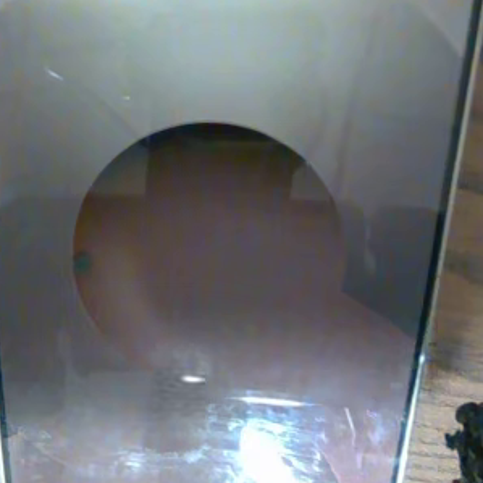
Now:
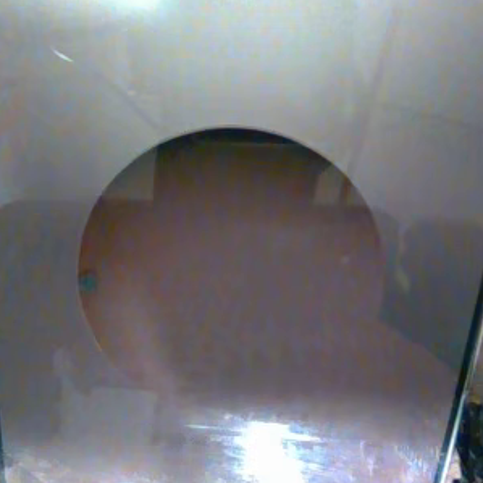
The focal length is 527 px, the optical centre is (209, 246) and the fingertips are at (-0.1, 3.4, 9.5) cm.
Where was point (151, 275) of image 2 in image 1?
[141, 261]
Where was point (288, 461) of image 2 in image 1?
[267, 425]
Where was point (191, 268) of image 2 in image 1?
[174, 251]
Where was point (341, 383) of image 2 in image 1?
[312, 353]
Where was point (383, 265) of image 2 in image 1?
[344, 247]
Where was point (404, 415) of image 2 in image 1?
[368, 379]
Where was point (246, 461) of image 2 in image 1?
[229, 426]
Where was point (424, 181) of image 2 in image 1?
[378, 168]
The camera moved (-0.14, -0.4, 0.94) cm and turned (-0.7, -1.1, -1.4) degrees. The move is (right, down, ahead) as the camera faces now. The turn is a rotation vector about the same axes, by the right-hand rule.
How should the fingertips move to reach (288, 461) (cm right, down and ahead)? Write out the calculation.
Match in image 1: (267, 425)
Lens distortion: small
Without the rotation = (267, 425) rotated by (0.7, 1.1, 1.4) degrees = (273, 420)
Shift in y = 420 - 461 = -41 px
Pixels from centre = 420 - 246 = 174 px
Depth = (focal length * move down - pixels from centre * move ahead) / shift = (527 * (-0.4) - 174 * 0.94) / (-41) = (-210.8 - 163.56) / (-41) = -374.36 / (-41) = 9.1 cm
Right of the camera = (x - centre x) * depth / focal length = (288 - 209) * 9.1 / 527 = 1.4 cm
Down from the camera = (y - centre y) * depth / focal length = (461 - 246) * 9.1 / 527 = 3.7 cm
Offset = (right, down, depth) - fingertips = (1.4, 3.7, 9.1) - (-0.1, 3.4, 9.5) = (1.5, 0.3, -0.4) cm
Would closing now pinch that exact spot? yes
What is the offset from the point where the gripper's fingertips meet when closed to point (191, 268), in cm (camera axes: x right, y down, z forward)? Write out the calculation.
Match in image 1: (174, 251)
Lens distortion: small
Without the rotation = (174, 251) rotated by (0.7, 1.1, 1.4) degrees = (184, 244)
Shift in y = 244 - 268 = -24 px
Pixels from centre = 244 - 246 = -2 px
Depth = (focal length * move down - pixels from centre * move ahead) / shift = (527 * (-0.4) - (-2) * 0.94) / (-24) = (-210.8 - (-1.88)) / (-24) = -208.92 / (-24) = 8.7 cm
Right of the camera = (x - centre x) * depth / focal length = (191 - 209) * 8.7 / 527 = -0.3 cm
Down from the camera = (y - centre y) * depth / focal length = (268 - 246) * 8.7 / 527 = 0.4 cm
Offset = (right, down, depth) - fingertips = (-0.3, 0.4, 8.7) - (-0.1, 3.4, 9.5) = (-0.2, -3.0, -0.8) cm
Would closing now pinch that exact spot? no
